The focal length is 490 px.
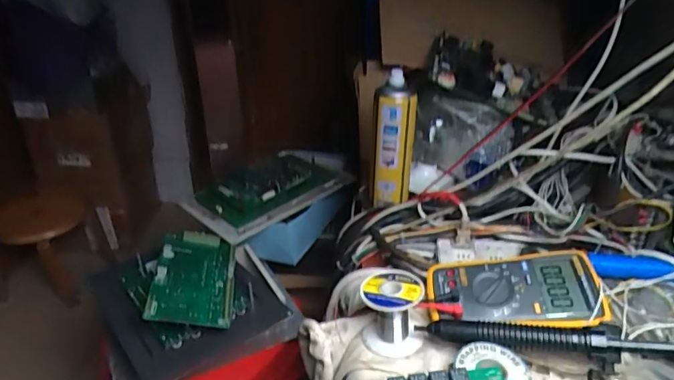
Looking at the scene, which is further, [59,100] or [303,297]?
[59,100]

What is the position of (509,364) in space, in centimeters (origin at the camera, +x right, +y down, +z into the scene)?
(16.0, 16.2, 45.2)

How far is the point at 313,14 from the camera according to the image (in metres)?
1.17

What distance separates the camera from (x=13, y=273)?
1468 millimetres

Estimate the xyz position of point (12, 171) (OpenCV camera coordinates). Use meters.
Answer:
(-0.922, -0.052, 1.384)

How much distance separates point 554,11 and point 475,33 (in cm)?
17.8

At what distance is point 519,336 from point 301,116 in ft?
3.92

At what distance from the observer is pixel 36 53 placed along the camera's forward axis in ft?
4.38

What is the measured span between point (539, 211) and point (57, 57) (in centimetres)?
131.2

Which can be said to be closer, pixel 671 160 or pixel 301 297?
pixel 671 160

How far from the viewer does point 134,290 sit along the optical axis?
30.99 inches

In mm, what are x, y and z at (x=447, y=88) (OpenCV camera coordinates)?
(182, -167, 803)

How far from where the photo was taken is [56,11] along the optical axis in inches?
51.50

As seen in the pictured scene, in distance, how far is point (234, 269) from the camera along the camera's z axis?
796mm

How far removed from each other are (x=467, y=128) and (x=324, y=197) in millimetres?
305

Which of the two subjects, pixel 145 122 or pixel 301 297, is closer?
pixel 301 297

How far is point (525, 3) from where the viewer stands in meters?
0.99

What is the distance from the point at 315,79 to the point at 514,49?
54.2 cm

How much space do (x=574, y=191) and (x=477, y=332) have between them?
379mm

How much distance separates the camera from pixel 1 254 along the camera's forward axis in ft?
4.69

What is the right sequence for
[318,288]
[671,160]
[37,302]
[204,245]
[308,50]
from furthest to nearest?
1. [37,302]
2. [308,50]
3. [318,288]
4. [204,245]
5. [671,160]

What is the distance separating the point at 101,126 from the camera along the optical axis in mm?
1480

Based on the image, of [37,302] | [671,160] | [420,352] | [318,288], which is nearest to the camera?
[420,352]
